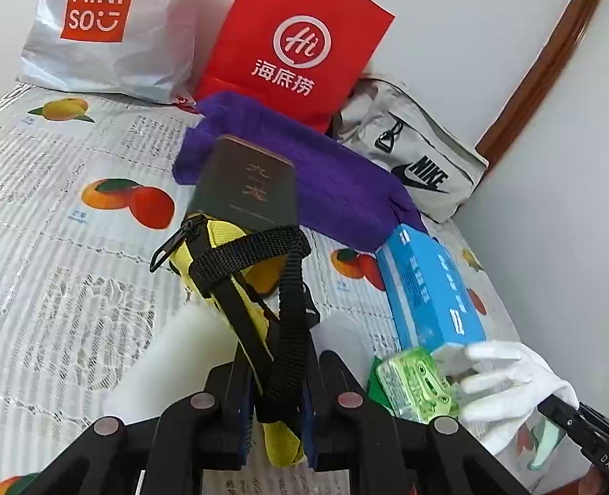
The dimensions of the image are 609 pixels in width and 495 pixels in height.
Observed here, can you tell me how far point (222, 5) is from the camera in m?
0.40

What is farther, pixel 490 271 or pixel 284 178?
pixel 490 271

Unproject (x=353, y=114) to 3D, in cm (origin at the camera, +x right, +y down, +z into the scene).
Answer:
(9.0, -23.3, 51.5)

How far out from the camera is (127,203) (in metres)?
0.23

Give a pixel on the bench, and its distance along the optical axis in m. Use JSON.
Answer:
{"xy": [23, 222], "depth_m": 0.160}

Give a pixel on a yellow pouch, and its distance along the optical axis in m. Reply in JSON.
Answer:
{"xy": [227, 253], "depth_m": 0.093}

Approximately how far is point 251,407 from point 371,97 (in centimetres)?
53.6

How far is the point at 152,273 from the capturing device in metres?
0.20

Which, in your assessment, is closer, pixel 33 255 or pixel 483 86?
pixel 33 255

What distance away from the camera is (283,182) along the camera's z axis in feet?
0.83

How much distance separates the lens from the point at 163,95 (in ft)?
1.17

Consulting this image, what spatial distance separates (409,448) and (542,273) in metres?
0.77

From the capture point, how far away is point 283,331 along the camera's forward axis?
0.302ft

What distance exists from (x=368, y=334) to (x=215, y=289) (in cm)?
21.6

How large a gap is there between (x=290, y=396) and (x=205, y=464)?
3.4 centimetres

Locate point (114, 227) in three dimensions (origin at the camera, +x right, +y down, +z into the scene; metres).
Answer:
(-0.144, -0.016, 0.207)

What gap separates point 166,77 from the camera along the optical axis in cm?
34.2

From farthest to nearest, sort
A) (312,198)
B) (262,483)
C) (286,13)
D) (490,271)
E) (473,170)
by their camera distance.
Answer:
1. (490,271)
2. (473,170)
3. (286,13)
4. (312,198)
5. (262,483)

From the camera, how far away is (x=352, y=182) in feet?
1.64
